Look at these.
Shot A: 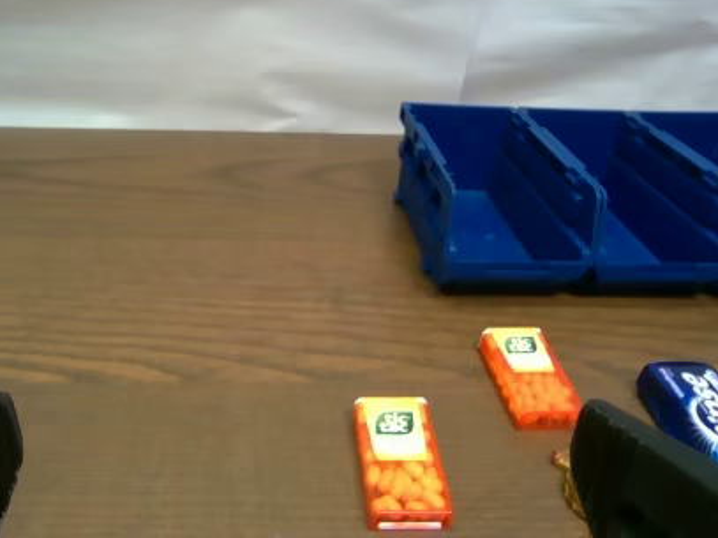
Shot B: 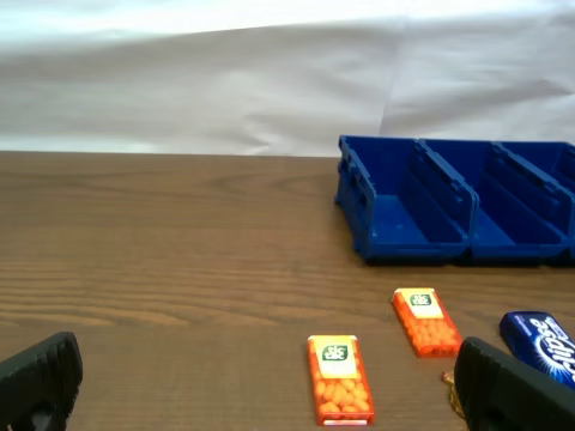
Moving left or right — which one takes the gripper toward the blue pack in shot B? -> right
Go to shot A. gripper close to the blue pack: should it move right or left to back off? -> left
